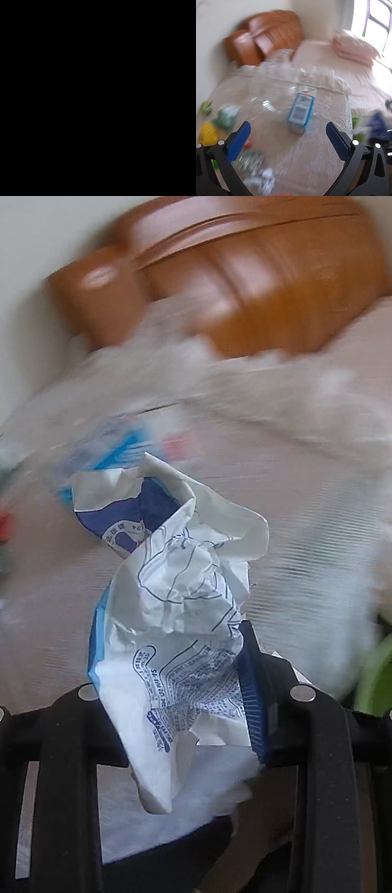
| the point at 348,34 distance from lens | 86 centimetres |
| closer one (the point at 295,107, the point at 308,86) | the point at 295,107 |
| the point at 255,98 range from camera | 29 centimetres |
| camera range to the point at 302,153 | 19 centimetres |
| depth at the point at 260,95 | 29 centimetres |
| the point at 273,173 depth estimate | 16 centimetres |
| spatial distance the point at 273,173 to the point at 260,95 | 23 centimetres |
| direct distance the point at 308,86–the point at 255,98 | 18 centimetres |
